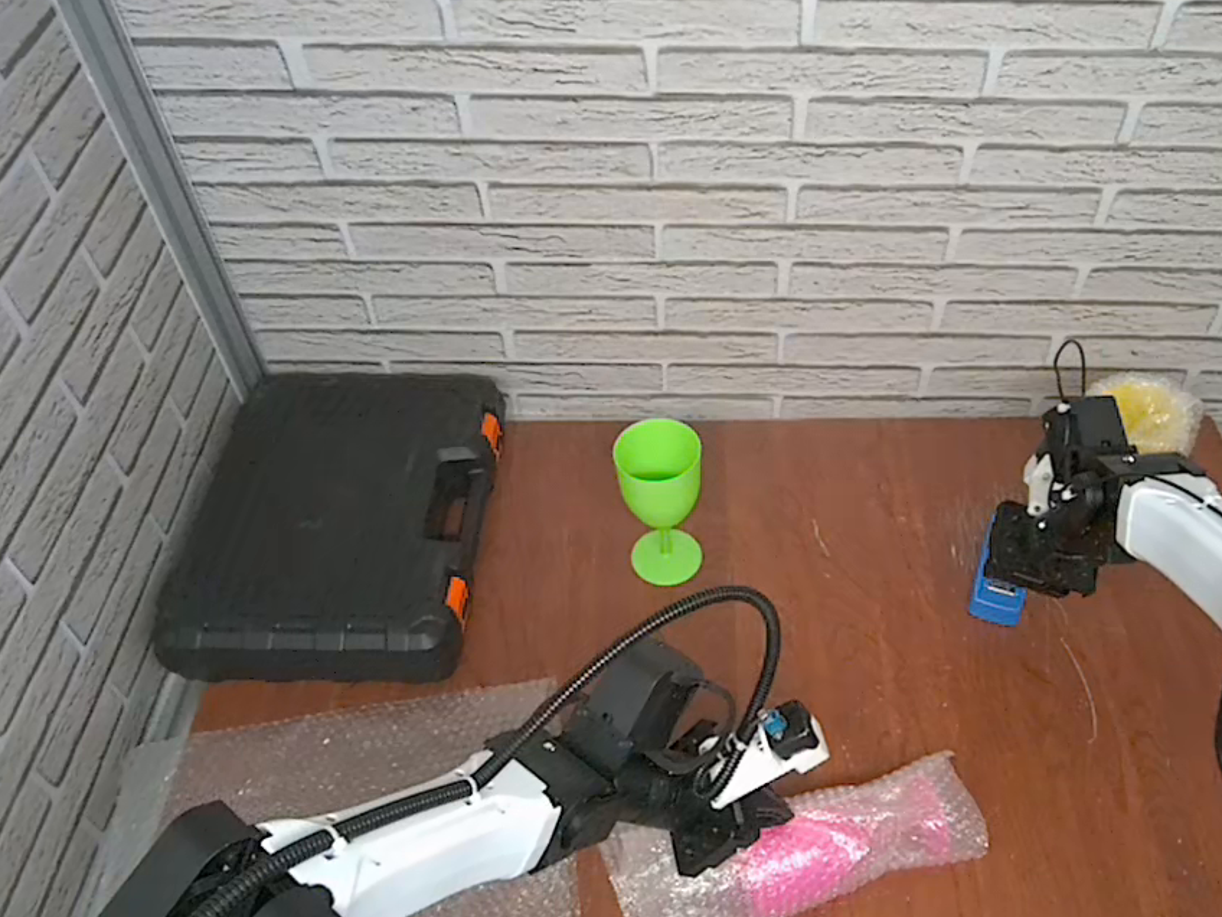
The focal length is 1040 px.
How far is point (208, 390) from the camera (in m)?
1.13
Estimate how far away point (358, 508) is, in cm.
105.3
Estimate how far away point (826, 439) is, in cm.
122.1
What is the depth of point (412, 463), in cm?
109.0
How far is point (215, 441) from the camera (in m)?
1.13
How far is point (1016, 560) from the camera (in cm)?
93.9
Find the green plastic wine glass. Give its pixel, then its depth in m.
(657, 459), 1.009 m
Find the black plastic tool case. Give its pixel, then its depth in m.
(333, 526), 1.033 m
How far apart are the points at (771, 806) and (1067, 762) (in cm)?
33.3
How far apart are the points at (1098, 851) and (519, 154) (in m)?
0.83
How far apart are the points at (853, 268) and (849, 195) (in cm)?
9.0
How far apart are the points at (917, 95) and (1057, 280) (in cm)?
27.2
